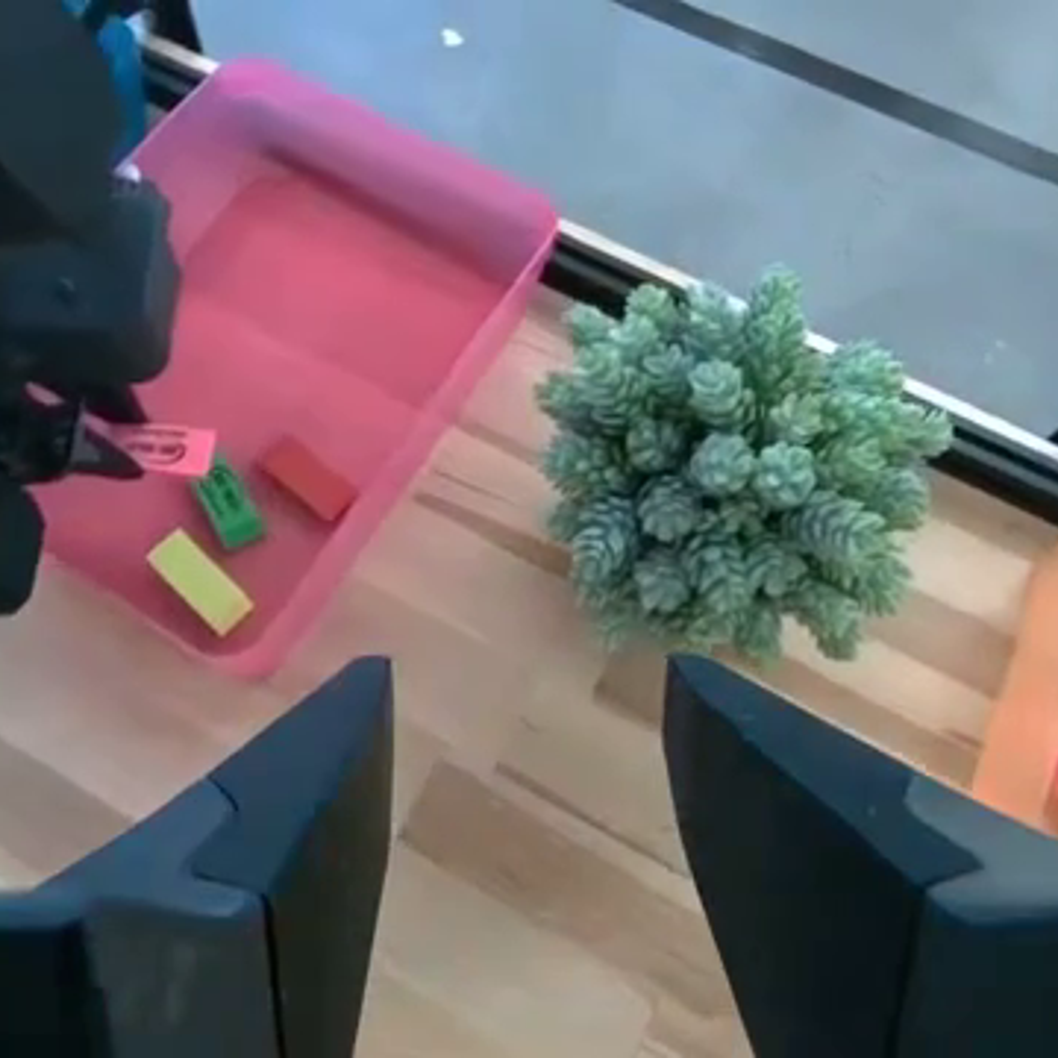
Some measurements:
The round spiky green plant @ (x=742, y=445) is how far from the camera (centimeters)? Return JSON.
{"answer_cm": 30.5}
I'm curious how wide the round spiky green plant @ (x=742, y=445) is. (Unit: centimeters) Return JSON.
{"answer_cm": 13.4}
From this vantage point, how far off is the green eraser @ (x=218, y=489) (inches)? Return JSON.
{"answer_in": 17.0}
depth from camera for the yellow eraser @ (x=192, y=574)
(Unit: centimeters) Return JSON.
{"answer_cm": 41.7}
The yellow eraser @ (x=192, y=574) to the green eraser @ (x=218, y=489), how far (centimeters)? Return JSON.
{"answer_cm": 4.2}
